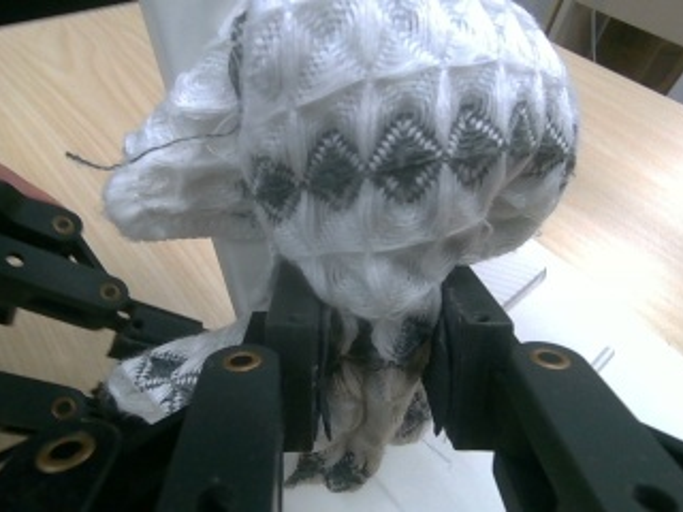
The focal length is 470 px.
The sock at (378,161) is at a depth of 6.5 cm.
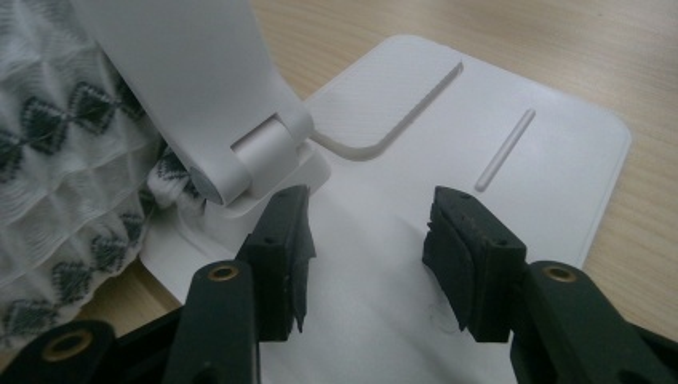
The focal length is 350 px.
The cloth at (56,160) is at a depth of 8.2 cm.
